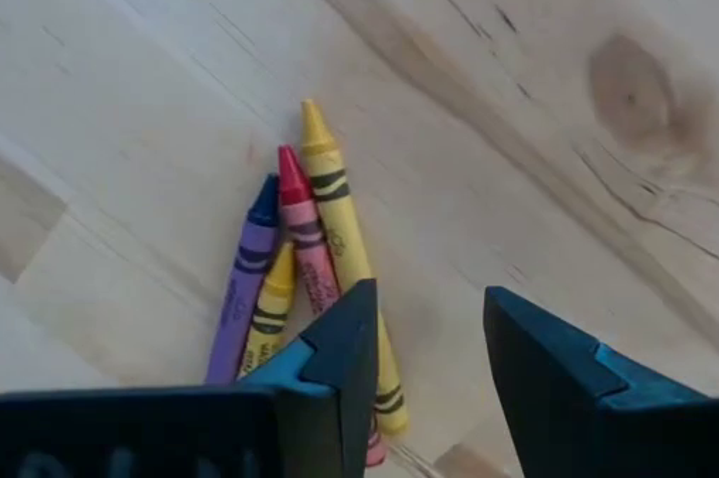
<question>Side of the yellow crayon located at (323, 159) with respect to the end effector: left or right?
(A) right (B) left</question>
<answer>B</answer>
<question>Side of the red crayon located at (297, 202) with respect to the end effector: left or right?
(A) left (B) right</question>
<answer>A</answer>
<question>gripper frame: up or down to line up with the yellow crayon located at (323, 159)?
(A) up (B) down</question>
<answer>A</answer>
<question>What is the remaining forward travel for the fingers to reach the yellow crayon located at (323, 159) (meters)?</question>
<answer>0.012 meters</answer>
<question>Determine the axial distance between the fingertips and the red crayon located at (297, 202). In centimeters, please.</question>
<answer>1.0 centimeters</answer>
